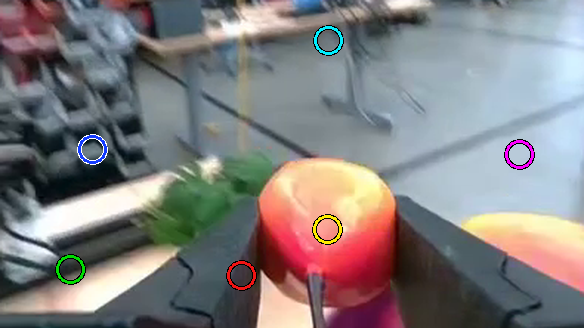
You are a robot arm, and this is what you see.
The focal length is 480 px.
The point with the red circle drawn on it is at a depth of 0.08 m.
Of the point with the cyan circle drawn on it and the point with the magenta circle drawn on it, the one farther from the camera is the point with the cyan circle drawn on it.
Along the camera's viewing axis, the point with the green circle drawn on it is 0.59 m out.
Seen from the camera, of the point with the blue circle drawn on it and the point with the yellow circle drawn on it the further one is the point with the blue circle drawn on it.
